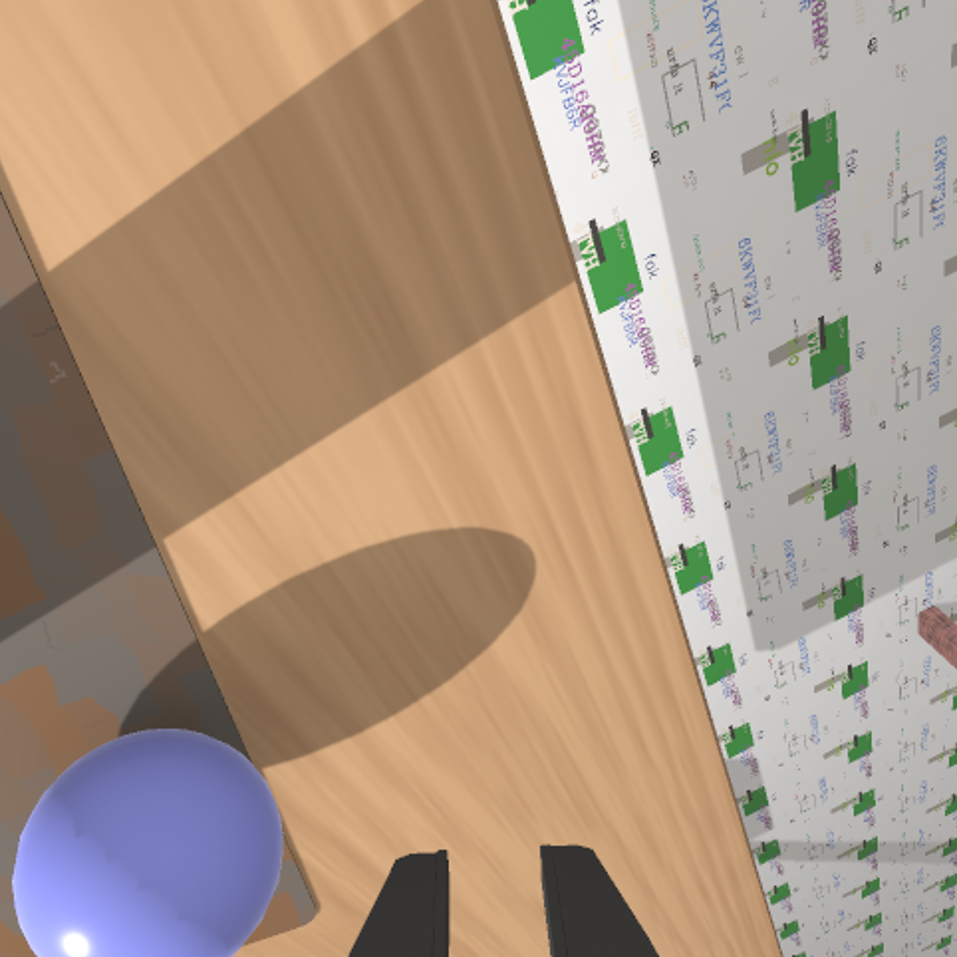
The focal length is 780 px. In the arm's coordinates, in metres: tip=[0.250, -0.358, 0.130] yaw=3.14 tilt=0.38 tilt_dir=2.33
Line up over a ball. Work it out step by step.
Ball: pixel (147, 864)
Spot straight below the gripper: (353, 459)
Gap right in the picture ≈ -0.067 m
Gap up in the picture ≈ -0.063 m
Picture right, in the arm's axes = (cos(yaw), sin(yaw)) = (cos(3.14), sin(3.14)) = (-1.000, 0.002)
Picture up, in the arm's axes = (-sin(yaw), cos(yaw)) = (-0.002, -1.000)
Move = gap right × picture right + gap up × picture up = -0.067 × (-1.000, 0.002) + (-0.063) × (-0.002, -1.000) = (0.067, 0.063) m
Target = tip + move = (0.250, -0.358) + (0.067, 0.063) = (0.317, -0.295) m
Distance to move = √(0.067² + 0.063²) = 0.092 m
Lined up to begin with (within 0.02 m)? 0.092 ≥ 0.02, so no
